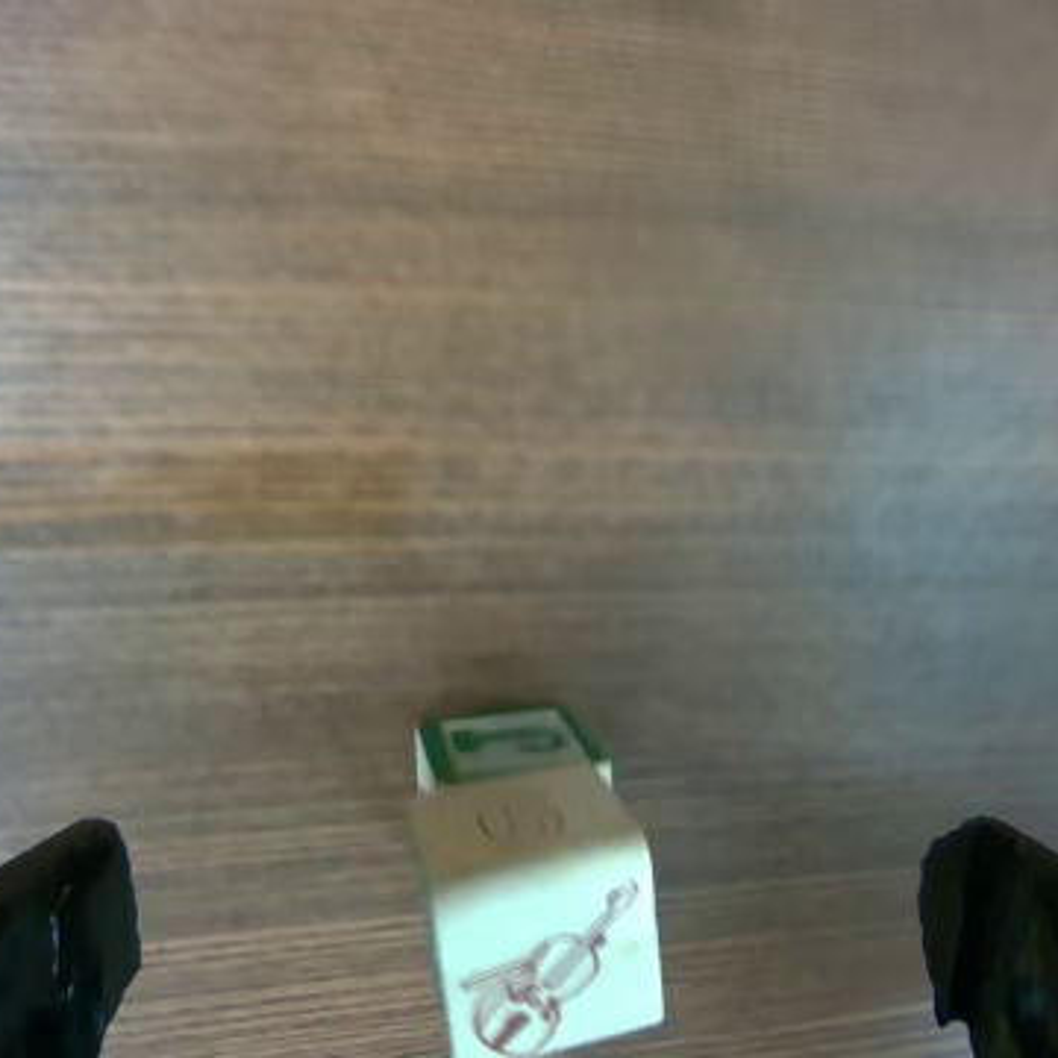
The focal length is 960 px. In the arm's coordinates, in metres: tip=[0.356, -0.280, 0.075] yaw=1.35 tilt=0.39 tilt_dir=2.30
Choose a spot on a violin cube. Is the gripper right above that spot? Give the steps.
Violin cube: at (527, 839)
Going straight down, the gripper lands at: (434, 647)
Error right in the picture ≈ 0.007 m
Error up in the picture ≈ -0.014 m
Picture right, in the arm's axes = (cos(yaw), sin(yaw)) = (cos(1.35), sin(1.35)) = (0.219, 0.976)
Picture up, in the arm's axes = (-sin(yaw), cos(yaw)) = (-0.976, 0.219)
Move = error right · picture right + error up · picture up = 0.007 · (0.219, 0.976) + (-0.014) · (-0.976, 0.219) = (0.015, 0.004) m
Goal = tip + move = (0.356, -0.280) + (0.015, 0.004) = (0.371, -0.276) m
Distance to move = √(0.015² + 0.004²) = 0.016 m
Lined up (within 0.02 m)? 0.016 < 0.02, so yes
